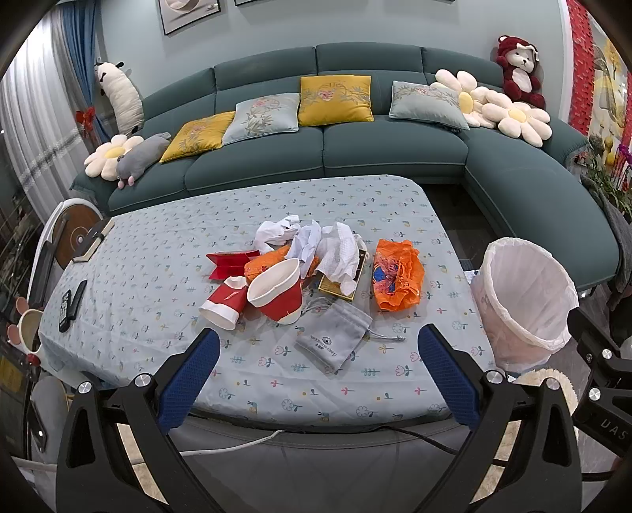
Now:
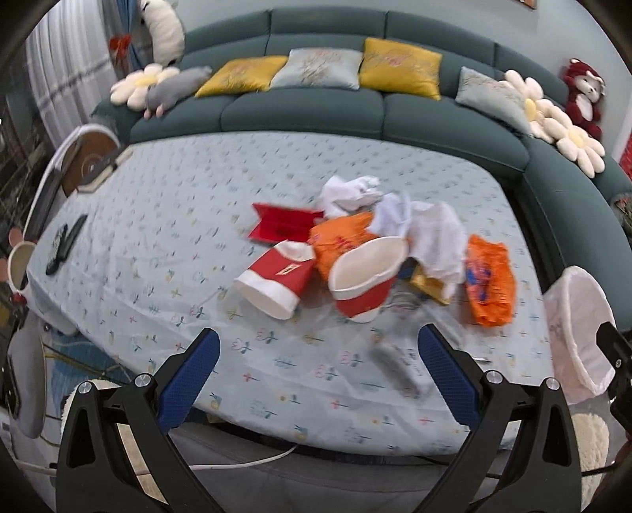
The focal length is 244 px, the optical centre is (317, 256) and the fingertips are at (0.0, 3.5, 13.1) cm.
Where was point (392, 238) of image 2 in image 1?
[289, 260]
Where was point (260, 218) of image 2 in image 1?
[215, 264]
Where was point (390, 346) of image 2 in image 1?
[307, 337]
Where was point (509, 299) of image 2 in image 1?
[415, 284]
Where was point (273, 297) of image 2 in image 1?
[223, 315]
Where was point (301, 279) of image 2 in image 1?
[239, 300]
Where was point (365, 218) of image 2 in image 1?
[286, 248]
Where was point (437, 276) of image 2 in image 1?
[335, 280]
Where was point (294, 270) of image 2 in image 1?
[235, 295]
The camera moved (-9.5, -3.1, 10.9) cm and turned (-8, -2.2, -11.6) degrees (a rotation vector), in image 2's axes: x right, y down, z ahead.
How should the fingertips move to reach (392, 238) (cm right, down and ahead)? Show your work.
In image 1: (289, 260)
Lens distortion: small
Corrected for the turn = (289, 260) rotated by (8, 2.2, 11.6) degrees = (301, 221)
Disparity in x = 301 − 392 = -91 px
Pixels from centre = 301 − 317 = -16 px
Depth = (focal length × move right − pixels from centre × move ahead) / disparity = (244 × (-9.5) − (-16) × 10.9) / (-91) = (-2318 − (-174.4)) / (-91) = -2143.6 / (-91) = 23.6 cm
Right of the camera ≈ 7.5 cm
Down from the camera ≈ -1.8 cm
From the fingertips = (right, down, depth) − fingertips = (7.5, -1.8, 23.6) − (0.0, 3.5, 13.1) = (7.5, -5.3, 10.5) cm
Between the fingers? no
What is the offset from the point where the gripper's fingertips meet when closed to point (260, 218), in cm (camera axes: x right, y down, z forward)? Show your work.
In image 1: (215, 264)
Lens distortion: too large to triangulate
Estimated depth ≈ 35.6 cm
Right of the camera ≈ -8.5 cm
Down from the camera ≈ -5.8 cm
From the fingertips = (right, down, depth) − fingertips = (-8.5, -5.8, 35.6) − (0.0, 3.5, 13.1) = (-8.5, -9.3, 22.5) cm
Between the fingers? no
